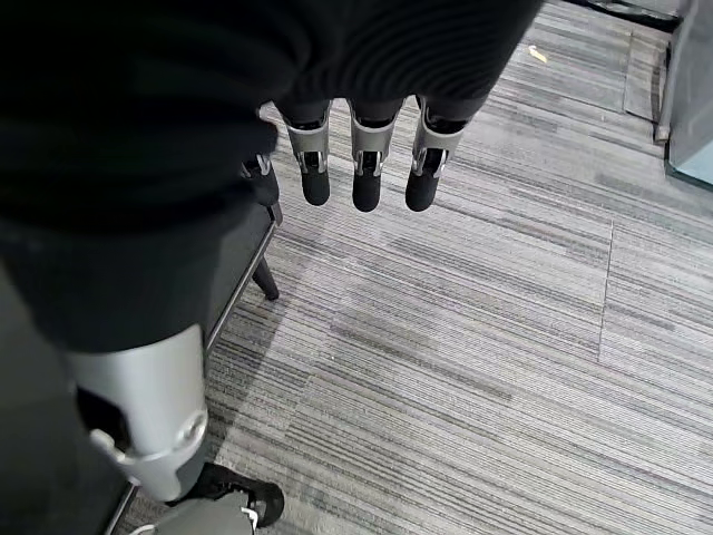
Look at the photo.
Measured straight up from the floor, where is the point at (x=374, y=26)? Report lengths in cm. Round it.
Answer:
58 centimetres
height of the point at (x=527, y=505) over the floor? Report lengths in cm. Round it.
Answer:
0 centimetres
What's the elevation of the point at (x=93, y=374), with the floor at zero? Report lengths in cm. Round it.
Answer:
54 centimetres
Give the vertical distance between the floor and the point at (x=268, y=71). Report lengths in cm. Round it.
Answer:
57 centimetres
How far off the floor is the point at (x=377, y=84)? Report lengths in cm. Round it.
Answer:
57 centimetres
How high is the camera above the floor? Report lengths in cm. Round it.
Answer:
61 centimetres
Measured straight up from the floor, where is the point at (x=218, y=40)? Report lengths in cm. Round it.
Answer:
58 centimetres
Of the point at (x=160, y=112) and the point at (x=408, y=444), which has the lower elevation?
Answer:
the point at (x=408, y=444)
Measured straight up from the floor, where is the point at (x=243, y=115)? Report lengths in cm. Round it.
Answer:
57 centimetres
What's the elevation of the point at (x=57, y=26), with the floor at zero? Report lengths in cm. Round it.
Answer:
59 centimetres
